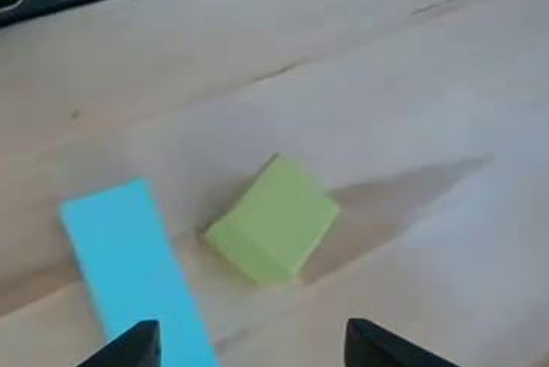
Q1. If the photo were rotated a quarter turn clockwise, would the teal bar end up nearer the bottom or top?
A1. top

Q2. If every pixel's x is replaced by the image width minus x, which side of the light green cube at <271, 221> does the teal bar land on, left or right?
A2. right

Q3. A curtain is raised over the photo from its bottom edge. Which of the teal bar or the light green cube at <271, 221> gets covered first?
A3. the teal bar

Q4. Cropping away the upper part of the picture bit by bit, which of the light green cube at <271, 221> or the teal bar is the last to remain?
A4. the teal bar

